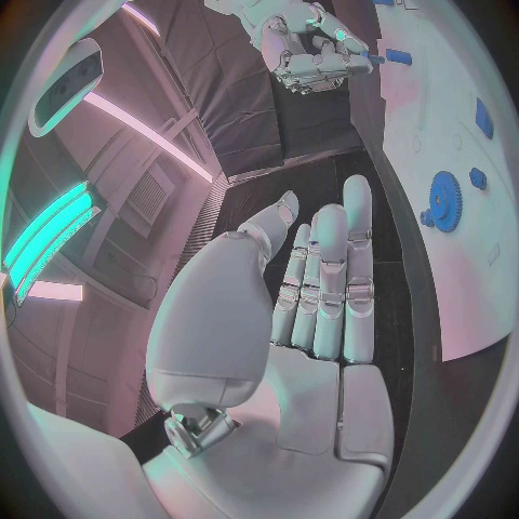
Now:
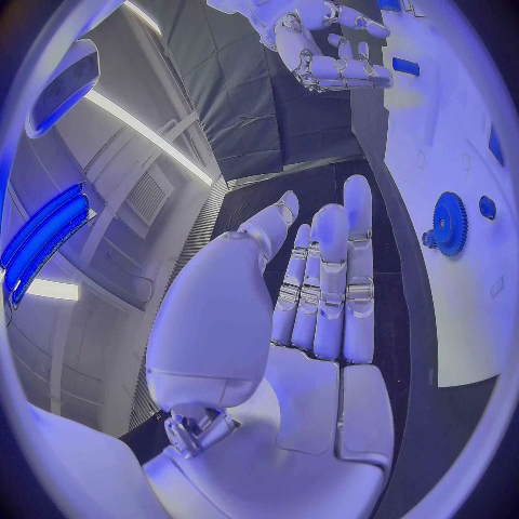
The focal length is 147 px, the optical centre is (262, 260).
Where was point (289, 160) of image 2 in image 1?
[289, 154]
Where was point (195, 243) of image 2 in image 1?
[197, 240]
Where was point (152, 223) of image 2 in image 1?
[154, 221]
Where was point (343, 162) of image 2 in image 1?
[343, 154]
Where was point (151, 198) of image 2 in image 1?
[153, 197]
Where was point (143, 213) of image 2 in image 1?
[144, 212]
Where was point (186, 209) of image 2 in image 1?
[187, 206]
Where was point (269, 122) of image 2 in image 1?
[269, 117]
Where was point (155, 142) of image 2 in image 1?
[155, 140]
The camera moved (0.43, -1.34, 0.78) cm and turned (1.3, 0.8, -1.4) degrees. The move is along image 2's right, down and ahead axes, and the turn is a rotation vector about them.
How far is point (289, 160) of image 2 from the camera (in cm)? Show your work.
Match in image 1: (289, 154)
Lens distortion: too large to triangulate
Depth ≈ 114.7 cm
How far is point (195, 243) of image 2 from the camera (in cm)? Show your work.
Match in image 1: (197, 240)
Lens distortion: small
With the camera's turn undone = (197, 240) rotated by (-1.3, -0.8, 1.4) degrees = (195, 242)
Disparity in y = 242 − 243 = -1 px, too small to triangulate
Depth ≈ 137.3 cm
